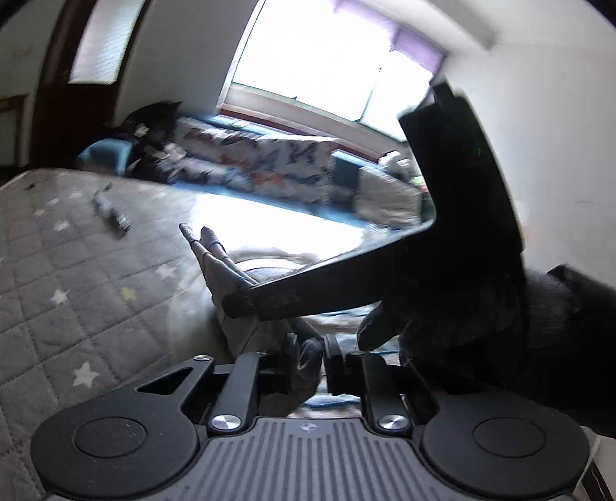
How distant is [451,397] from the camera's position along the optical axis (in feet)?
0.218

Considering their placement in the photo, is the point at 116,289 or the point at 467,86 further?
the point at 467,86

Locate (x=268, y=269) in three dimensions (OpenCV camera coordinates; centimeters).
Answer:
(-5.9, 0.0, 39.5)

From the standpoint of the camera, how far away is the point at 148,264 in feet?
1.001

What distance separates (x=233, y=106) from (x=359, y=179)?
4.220 feet

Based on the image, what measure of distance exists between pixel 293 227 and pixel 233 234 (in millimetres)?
144

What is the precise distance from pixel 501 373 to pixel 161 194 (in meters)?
0.568

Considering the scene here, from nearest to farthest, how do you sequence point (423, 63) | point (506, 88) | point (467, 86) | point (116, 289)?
1. point (116, 289)
2. point (506, 88)
3. point (467, 86)
4. point (423, 63)

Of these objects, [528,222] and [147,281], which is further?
[528,222]

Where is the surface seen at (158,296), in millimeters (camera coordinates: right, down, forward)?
(-160, 28, 270)

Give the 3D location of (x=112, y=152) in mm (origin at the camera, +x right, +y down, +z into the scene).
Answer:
(-937, -555, 1032)

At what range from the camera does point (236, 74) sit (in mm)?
2201

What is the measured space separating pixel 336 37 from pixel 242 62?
98.3 centimetres

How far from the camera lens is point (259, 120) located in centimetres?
213.3

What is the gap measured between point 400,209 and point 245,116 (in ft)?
4.891

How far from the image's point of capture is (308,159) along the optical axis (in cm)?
190.5

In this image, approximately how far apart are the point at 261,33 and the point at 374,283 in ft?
9.844

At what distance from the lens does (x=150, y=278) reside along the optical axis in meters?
0.287

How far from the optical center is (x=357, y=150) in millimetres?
2519

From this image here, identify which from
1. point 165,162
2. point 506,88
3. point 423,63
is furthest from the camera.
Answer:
point 423,63

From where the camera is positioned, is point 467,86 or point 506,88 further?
point 467,86

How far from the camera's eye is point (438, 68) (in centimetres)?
247.9

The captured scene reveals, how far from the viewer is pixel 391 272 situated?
111 mm
